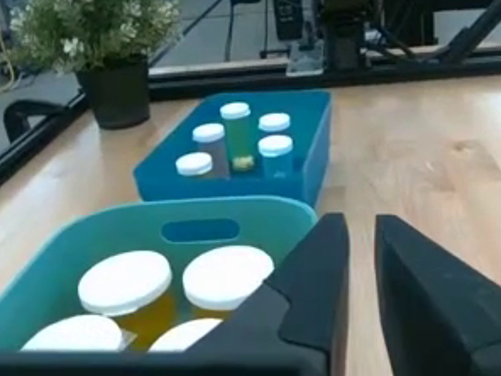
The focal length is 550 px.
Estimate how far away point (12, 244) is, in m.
0.445
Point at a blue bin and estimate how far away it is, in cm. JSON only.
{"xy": [163, 185], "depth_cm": 38.2}
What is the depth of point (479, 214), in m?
0.426
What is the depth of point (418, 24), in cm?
112.1
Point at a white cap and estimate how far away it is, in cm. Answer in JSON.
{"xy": [129, 278], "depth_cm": 27.3}
